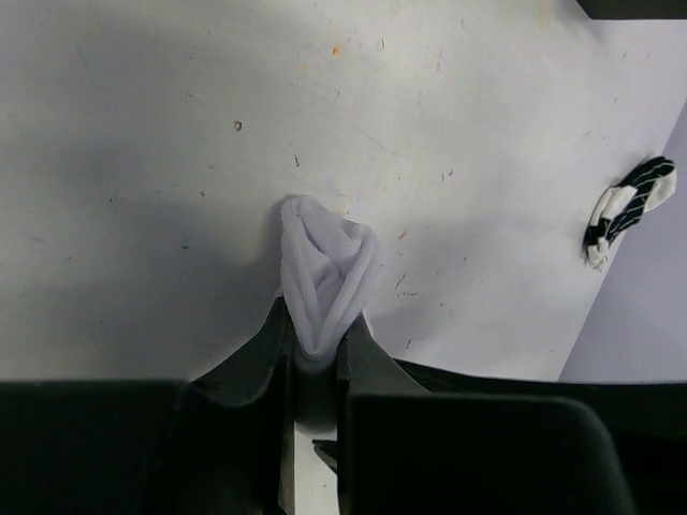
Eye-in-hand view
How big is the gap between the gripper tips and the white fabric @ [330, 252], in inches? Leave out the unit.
1.0

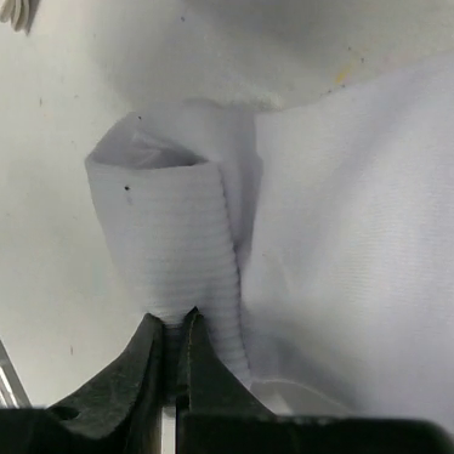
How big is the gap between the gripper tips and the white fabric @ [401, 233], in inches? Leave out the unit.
2.8

